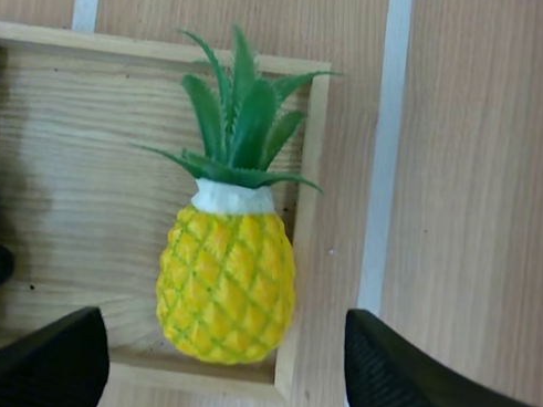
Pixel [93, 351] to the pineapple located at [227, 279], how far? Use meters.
0.056 m
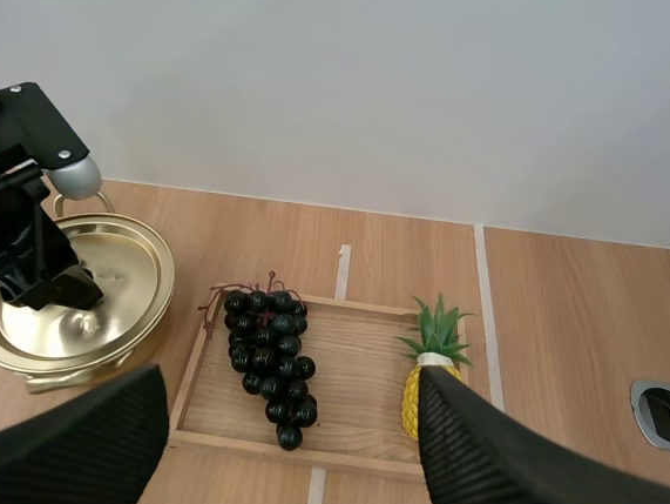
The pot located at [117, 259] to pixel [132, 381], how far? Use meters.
0.364 m
